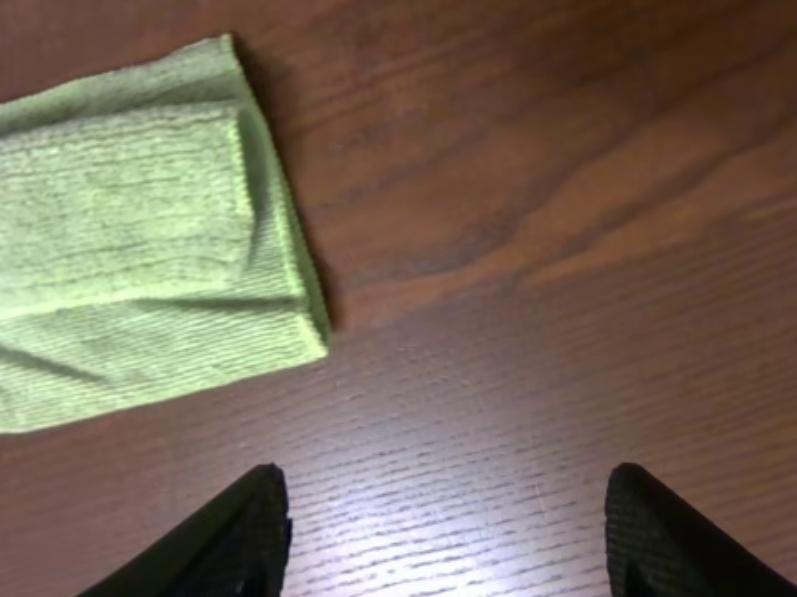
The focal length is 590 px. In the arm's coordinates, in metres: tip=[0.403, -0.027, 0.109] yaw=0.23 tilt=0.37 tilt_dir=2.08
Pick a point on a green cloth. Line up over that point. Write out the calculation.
Green cloth: at (91, 287)
Going straight down, the gripper lands at: (477, 367)
Gap right in the picture ≈ -0.150 m
Gap up in the picture ≈ 0.028 m
Picture right, in the arm's axes = (cos(yaw), sin(yaw)) = (cos(0.23), sin(0.23)) = (0.974, 0.228)
Picture up, in the arm's axes = (-sin(yaw), cos(yaw)) = (-0.228, 0.974)
Move = gap right × picture right + gap up × picture up = -0.150 × (0.974, 0.228) + 0.028 × (-0.228, 0.974) = (-0.152, -0.007) m
New position = tip + move = (0.403, -0.027) + (-0.152, -0.007) = (0.251, -0.034) m
Length of the move = √((-0.152)² + (-0.007)²) = 0.152 m
Lined up to begin with (within 0.02 m)? 0.152 ≥ 0.02, so no
